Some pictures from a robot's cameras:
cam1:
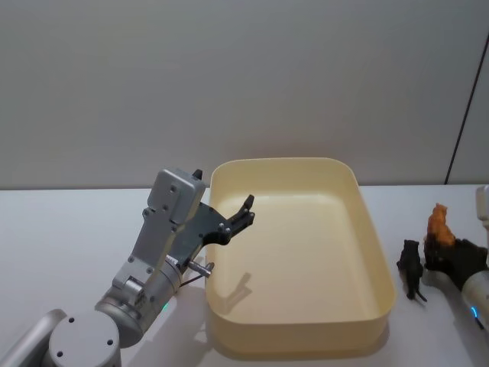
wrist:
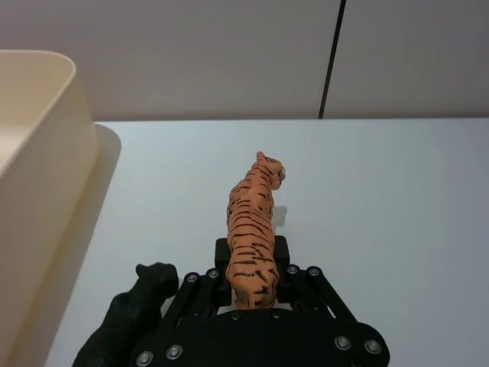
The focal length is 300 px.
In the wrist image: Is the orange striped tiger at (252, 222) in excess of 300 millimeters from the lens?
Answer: no
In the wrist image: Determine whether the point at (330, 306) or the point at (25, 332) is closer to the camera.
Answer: the point at (330, 306)
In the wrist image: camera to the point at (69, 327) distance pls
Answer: 169 millimeters
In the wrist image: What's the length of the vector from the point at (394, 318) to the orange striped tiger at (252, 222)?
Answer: 101 millimeters
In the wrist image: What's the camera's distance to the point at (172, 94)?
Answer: 298 millimeters
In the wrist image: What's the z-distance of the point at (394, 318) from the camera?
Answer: 171 millimeters
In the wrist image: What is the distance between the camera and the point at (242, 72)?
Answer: 282 millimeters
